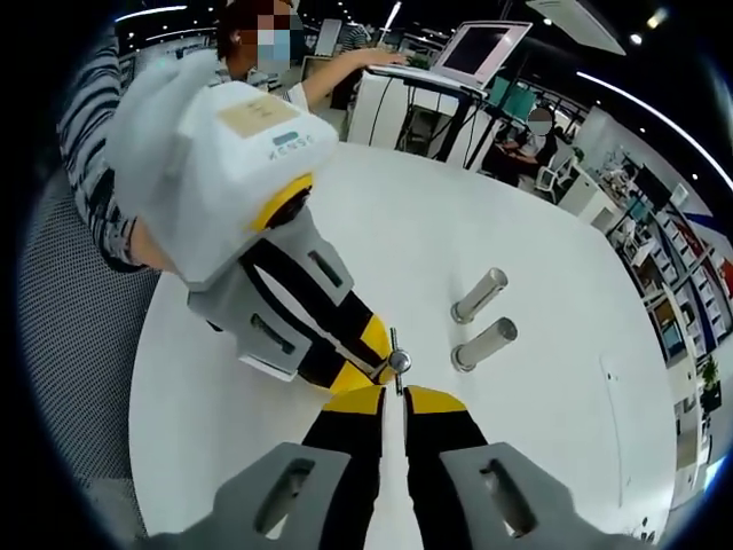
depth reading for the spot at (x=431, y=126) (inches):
79.3
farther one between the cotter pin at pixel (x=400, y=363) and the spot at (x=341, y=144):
spot at (x=341, y=144)
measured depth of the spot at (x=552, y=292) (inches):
11.7
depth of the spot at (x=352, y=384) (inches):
5.0
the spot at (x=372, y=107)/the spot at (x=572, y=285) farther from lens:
spot at (x=372, y=107)
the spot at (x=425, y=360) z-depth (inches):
7.5
